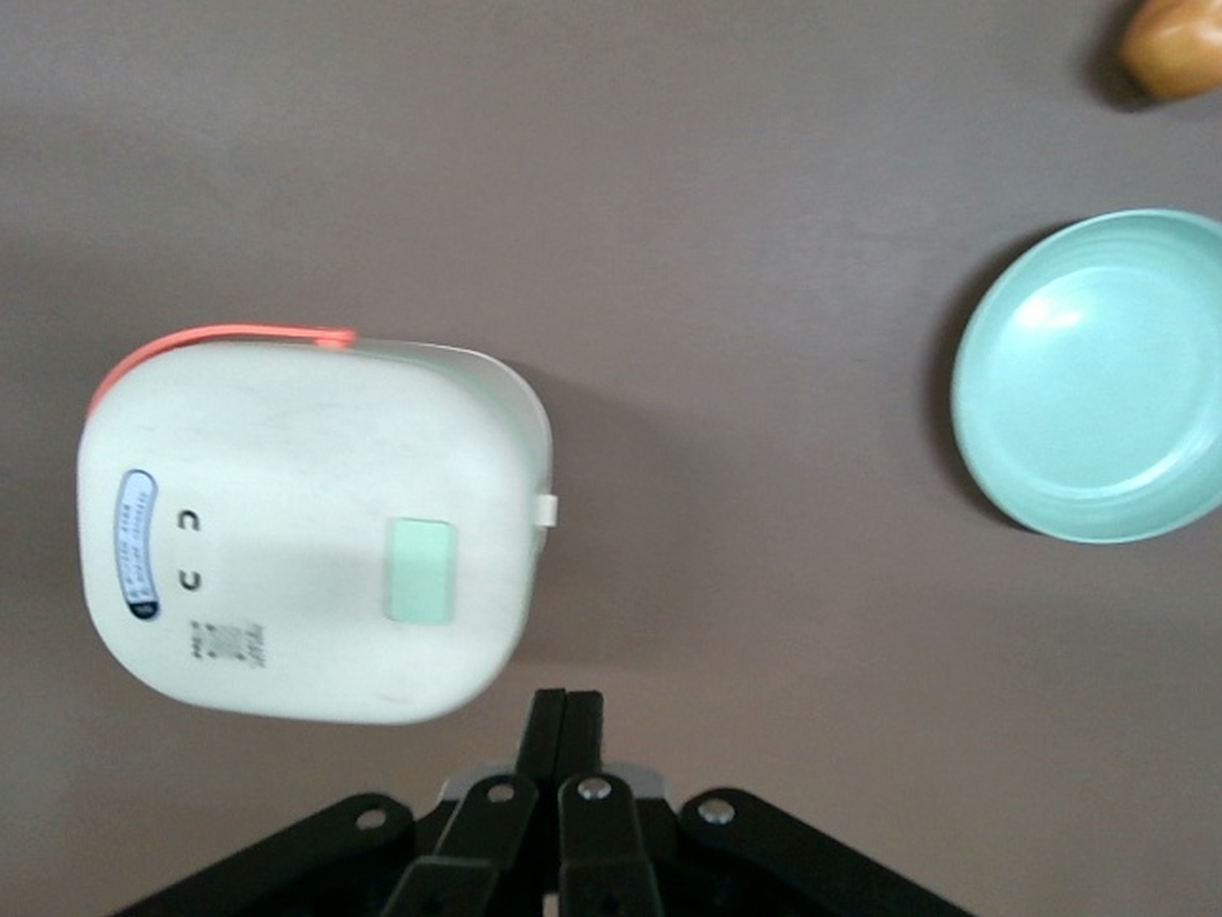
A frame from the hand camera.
When adding a border on one side to centre the cooker, which side gets the border, left or right?
left
Should the camera pan right to bring the cooker to the centre of the shot?
no
